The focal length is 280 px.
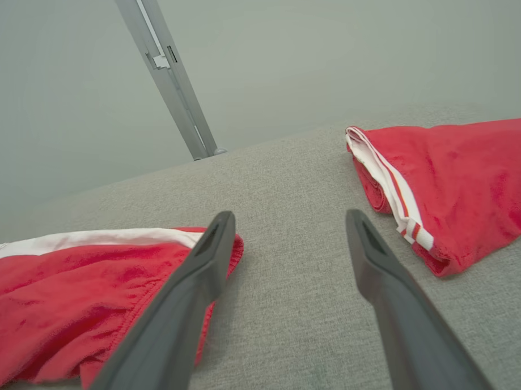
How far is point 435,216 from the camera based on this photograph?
0.636 ft

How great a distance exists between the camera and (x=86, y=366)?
0.617 ft

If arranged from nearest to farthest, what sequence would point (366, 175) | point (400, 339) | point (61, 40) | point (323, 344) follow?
point (400, 339), point (323, 344), point (366, 175), point (61, 40)

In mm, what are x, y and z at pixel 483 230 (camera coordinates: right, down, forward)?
(159, 25, 183)

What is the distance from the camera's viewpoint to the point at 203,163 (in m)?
0.42

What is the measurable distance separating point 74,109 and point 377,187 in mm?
685

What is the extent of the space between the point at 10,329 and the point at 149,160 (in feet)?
1.85

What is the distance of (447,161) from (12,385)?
39.3cm

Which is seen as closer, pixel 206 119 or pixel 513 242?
pixel 513 242

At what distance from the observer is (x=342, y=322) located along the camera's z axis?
0.582 feet

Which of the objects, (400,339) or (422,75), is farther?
(422,75)

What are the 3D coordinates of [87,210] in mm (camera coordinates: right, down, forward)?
(-232, 21, 389)

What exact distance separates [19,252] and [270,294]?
0.855 ft

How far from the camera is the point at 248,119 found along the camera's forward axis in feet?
2.26

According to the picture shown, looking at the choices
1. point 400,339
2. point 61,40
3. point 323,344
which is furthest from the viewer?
point 61,40

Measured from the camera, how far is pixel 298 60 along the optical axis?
0.61 meters

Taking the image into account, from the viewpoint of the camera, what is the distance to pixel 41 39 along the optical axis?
560 millimetres

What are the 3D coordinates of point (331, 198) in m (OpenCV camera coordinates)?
(0.071, 0.004, 0.270)

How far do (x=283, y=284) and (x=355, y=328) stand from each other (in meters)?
0.06

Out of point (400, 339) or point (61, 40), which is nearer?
point (400, 339)

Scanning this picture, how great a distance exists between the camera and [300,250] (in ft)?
0.76

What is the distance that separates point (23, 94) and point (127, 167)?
258 mm

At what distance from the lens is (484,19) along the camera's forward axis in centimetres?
56.6
